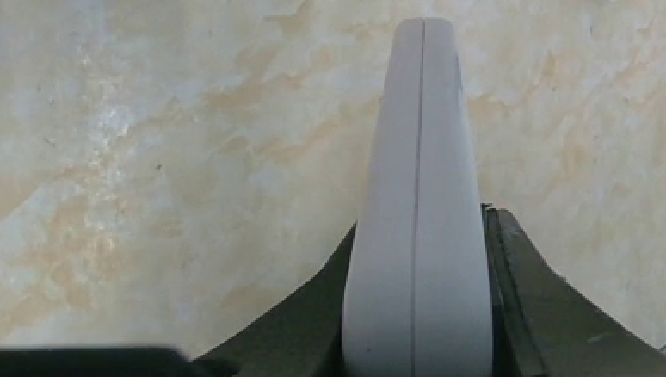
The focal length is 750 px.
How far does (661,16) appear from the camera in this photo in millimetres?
578

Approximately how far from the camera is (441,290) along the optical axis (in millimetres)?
83

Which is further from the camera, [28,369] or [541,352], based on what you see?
[541,352]

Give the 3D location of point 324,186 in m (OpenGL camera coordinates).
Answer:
(-0.003, 0.001, -0.376)

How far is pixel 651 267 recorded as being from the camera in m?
0.65

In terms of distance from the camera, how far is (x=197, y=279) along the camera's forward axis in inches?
13.37

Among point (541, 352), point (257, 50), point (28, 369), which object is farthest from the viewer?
point (257, 50)

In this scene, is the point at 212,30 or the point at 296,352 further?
the point at 212,30

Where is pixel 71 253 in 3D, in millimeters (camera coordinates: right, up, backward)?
(-98, -24, -301)

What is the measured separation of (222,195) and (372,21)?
11.7 centimetres

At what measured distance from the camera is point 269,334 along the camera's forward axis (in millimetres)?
90

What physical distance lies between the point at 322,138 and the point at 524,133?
0.17 m

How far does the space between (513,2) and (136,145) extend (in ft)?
0.83

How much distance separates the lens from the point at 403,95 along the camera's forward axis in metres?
0.14

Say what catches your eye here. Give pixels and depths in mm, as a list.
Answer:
- light grey remote control [420, 234]: 92 mm

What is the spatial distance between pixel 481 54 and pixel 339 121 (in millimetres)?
113

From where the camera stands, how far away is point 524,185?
490 mm

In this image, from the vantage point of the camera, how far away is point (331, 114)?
1.211 ft
